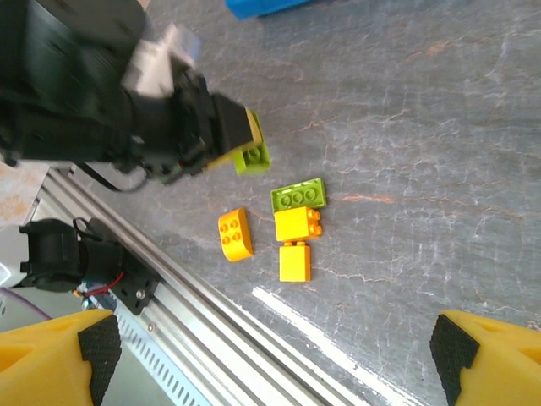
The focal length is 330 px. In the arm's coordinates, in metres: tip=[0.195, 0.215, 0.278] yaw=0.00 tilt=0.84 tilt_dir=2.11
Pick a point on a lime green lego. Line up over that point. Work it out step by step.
Lime green lego: pixel (307, 194)
Spot straight below the gripper: (411, 293)
Error right in the image ~ -0.100 m
Error up in the image ~ 0.109 m
Image right, in the arm's axes = (cos(yaw), sin(yaw)) = (cos(0.00), sin(0.00)) = (1.000, 0.000)
Image up, in the arm's axes = (-sin(yaw), cos(yaw)) = (0.000, 1.000)
Move = error right * image right + error up * image up = -0.100 * (1.000, 0.000) + 0.109 * (0.000, 1.000) = (-0.100, 0.109) m
Target = tip + move = (0.195, 0.215) + (-0.100, 0.109) = (0.095, 0.324) m
Distance to move = sqrt((-0.100)**2 + 0.109**2) = 0.148 m
Already lined up (within 0.02 m)? 0.148 >= 0.02, so no
